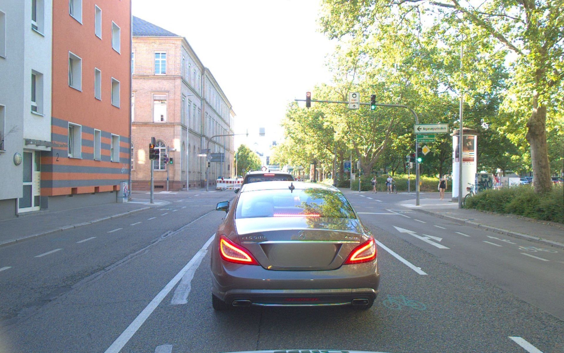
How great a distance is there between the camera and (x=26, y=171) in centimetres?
1657

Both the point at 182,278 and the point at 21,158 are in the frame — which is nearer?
the point at 182,278

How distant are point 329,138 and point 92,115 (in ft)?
154

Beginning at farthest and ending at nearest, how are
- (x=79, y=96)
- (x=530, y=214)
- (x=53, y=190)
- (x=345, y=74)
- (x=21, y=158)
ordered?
(x=345, y=74), (x=79, y=96), (x=53, y=190), (x=530, y=214), (x=21, y=158)

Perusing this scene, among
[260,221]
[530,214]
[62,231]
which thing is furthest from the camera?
[530,214]

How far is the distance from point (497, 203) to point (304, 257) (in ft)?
55.3

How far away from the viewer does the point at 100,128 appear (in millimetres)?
22505

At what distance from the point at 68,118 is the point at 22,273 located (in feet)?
41.8

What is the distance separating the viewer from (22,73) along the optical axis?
15.7 m

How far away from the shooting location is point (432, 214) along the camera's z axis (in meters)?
21.0

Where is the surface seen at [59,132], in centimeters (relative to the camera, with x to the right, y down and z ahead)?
(-875, -150, 1828)

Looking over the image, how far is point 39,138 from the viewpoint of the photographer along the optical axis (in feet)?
55.3

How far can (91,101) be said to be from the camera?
70.4 ft

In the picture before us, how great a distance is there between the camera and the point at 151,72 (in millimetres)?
44123

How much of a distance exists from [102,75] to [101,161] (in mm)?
3943

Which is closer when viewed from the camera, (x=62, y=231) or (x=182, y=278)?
(x=182, y=278)

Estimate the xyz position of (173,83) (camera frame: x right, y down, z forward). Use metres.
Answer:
(-10.55, -7.99, 44.19)

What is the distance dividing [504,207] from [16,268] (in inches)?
676

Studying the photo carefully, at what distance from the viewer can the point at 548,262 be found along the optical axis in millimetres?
9065

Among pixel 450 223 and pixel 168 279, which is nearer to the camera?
pixel 168 279

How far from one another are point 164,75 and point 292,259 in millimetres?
42459

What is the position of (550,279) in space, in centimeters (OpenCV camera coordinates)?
(411, 158, 740)

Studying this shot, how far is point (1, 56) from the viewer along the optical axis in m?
14.7
